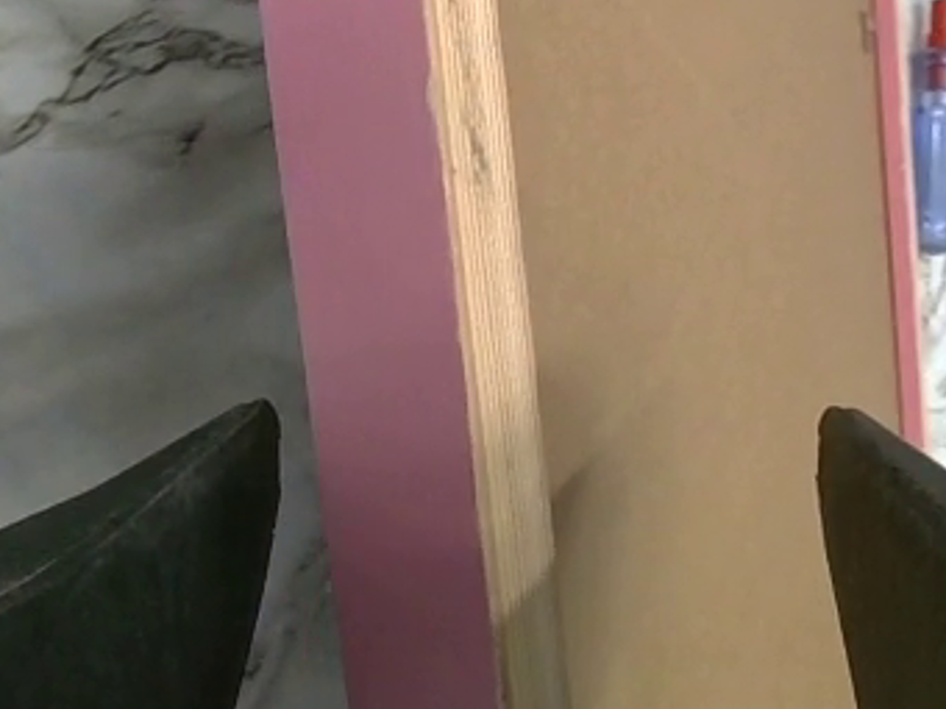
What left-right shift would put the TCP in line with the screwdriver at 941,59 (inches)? right: 5.8 in
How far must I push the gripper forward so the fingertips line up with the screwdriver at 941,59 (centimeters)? 27.4 cm
